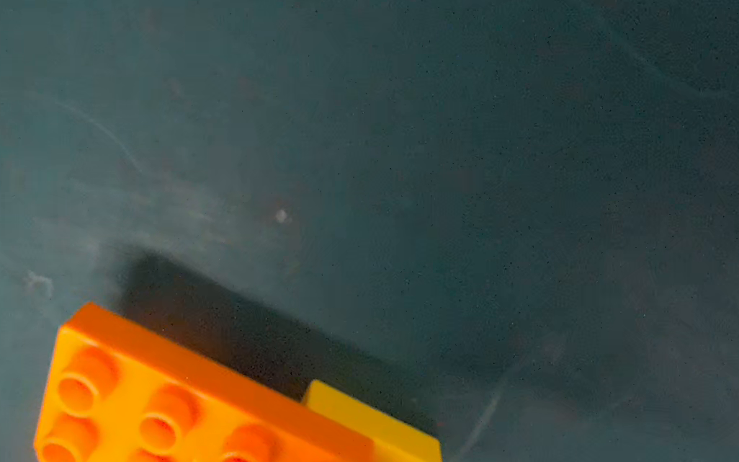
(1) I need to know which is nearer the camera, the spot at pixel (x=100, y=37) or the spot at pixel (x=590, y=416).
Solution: the spot at pixel (x=100, y=37)
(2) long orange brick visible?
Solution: yes
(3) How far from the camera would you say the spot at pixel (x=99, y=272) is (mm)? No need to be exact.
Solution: 96 mm
